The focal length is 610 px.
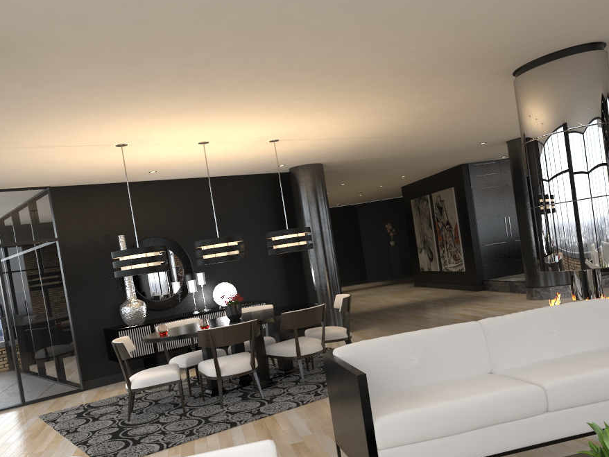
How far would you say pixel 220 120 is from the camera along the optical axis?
5878 mm

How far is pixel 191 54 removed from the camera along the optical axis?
13.1ft

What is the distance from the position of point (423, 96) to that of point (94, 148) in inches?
131

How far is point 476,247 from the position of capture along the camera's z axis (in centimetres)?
1297

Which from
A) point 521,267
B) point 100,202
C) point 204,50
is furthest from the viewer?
point 521,267

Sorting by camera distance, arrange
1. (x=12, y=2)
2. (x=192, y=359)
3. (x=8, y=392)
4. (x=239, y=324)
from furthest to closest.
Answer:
(x=8, y=392), (x=192, y=359), (x=239, y=324), (x=12, y=2)

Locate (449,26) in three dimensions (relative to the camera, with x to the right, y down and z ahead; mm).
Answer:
(966, -1338, 4169)

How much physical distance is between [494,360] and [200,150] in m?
4.53

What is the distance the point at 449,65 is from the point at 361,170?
6.37 meters

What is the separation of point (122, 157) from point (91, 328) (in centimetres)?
264

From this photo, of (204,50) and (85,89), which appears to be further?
(85,89)

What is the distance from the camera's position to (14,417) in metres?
6.96

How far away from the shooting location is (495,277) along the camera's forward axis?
513 inches

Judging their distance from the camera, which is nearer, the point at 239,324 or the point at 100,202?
the point at 239,324

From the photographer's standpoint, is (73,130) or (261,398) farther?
(261,398)

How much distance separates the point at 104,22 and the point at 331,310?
6845 millimetres

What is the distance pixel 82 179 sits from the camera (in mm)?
7976

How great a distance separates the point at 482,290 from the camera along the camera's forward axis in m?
12.9

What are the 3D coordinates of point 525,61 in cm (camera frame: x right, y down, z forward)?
(190, -143, 537)

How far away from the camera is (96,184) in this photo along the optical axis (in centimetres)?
850

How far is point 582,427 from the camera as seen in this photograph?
10.6 ft

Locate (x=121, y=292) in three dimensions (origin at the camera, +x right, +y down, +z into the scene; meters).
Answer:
(-2.54, 0.90, 8.51)

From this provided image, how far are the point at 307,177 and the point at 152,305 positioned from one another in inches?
120
